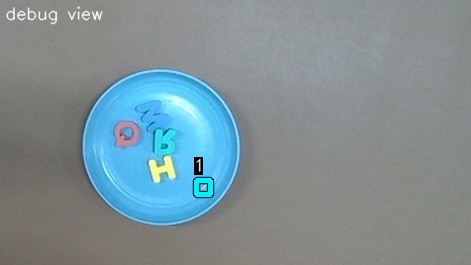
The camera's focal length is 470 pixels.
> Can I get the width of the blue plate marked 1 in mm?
199 mm.
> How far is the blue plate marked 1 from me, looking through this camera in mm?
608 mm.
